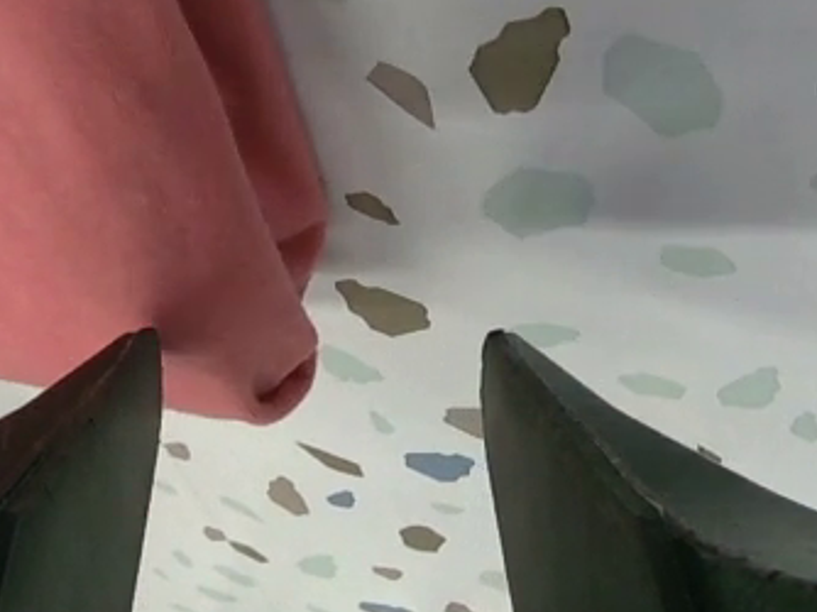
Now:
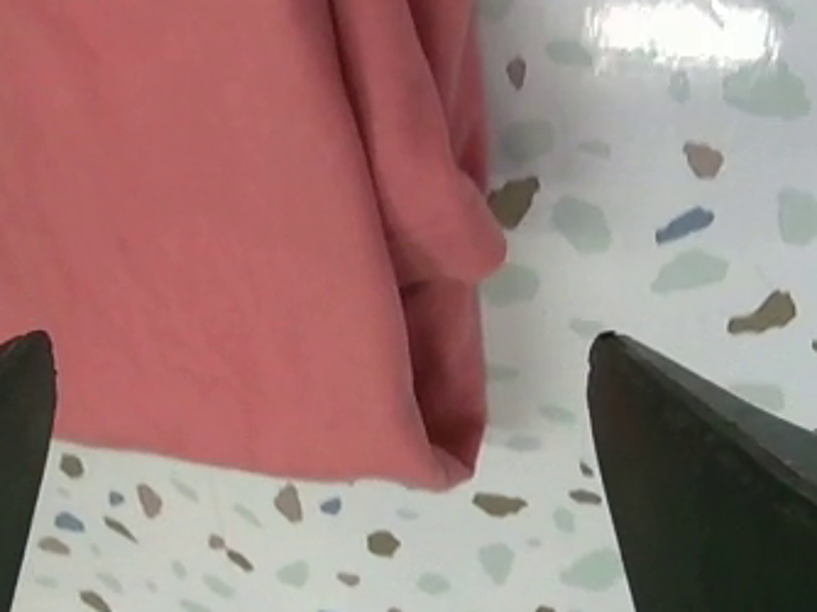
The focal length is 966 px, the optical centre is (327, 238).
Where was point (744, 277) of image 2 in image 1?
out of view
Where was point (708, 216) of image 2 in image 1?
out of view
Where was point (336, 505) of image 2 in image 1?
[348, 498]
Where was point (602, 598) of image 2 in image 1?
hidden
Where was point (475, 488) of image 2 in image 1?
hidden
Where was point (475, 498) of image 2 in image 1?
hidden
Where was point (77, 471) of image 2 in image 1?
hidden
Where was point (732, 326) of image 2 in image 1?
out of view
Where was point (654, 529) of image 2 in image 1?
on the gripper
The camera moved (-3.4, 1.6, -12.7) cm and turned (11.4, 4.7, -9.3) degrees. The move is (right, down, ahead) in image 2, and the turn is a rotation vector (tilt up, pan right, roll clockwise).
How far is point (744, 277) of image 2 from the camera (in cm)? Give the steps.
In image 1: out of view, so can't triangulate
Estimated depth ≈ 25.4 cm
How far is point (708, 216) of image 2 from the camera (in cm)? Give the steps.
In image 1: out of view, so can't triangulate
Estimated depth ≈ 24.9 cm
